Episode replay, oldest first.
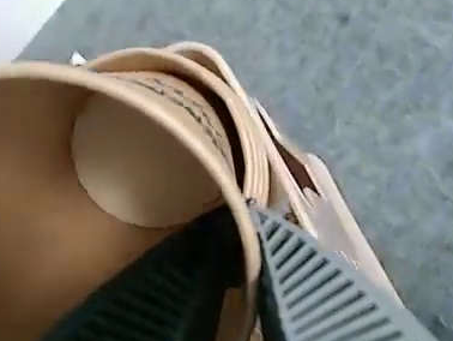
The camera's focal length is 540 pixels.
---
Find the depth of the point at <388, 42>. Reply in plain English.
It's roughly 29.4 cm from the lens.
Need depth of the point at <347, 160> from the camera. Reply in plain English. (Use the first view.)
I'd say 29.5 cm.
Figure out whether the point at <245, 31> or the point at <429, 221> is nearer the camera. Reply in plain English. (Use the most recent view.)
The point at <429, 221>, I think.
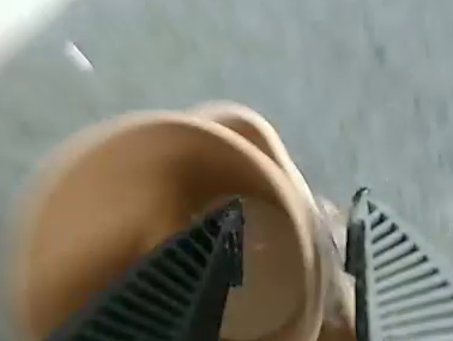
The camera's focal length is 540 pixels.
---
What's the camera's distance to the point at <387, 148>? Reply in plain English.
I'd say 28.3 cm.
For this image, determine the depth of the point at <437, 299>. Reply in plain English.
Its depth is about 9.2 cm.
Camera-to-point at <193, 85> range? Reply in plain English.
Around 32.2 cm.
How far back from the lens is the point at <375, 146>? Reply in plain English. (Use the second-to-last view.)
Around 29.1 cm.
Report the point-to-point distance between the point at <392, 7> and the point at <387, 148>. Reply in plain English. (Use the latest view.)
That's roughly 8.0 cm.
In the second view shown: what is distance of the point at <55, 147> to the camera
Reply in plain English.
34.5 cm or so.
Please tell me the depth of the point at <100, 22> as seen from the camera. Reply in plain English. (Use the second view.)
Around 34.8 cm.
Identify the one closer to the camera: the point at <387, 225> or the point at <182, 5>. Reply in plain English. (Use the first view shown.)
The point at <387, 225>, it seems.
